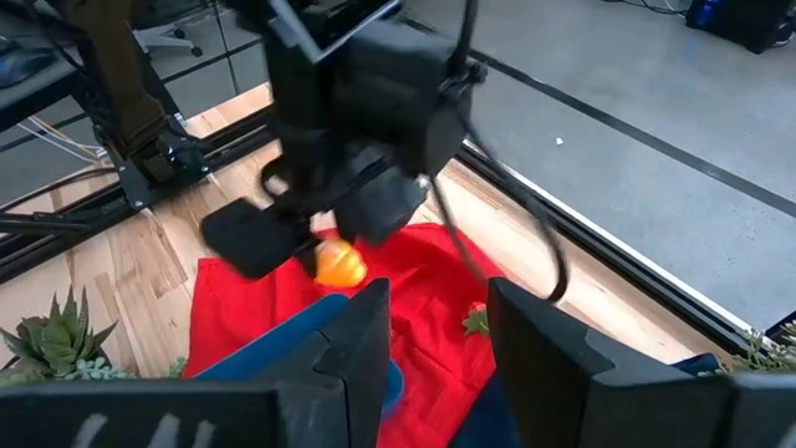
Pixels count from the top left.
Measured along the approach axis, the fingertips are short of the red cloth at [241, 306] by 33 centimeters.
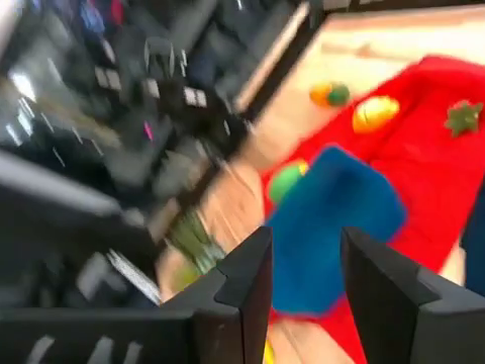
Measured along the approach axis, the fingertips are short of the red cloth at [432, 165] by 26 centimeters.
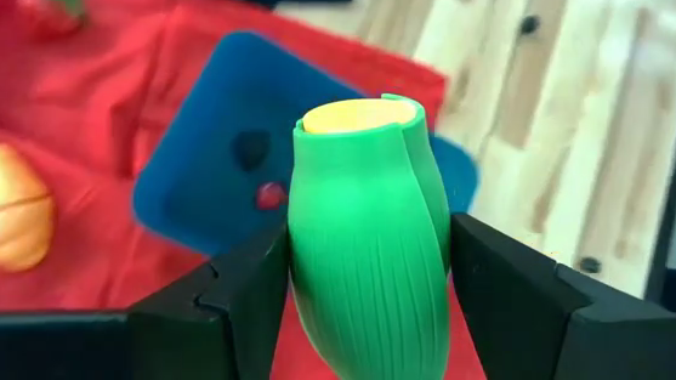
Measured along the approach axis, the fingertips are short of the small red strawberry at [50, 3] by 16 centimeters.
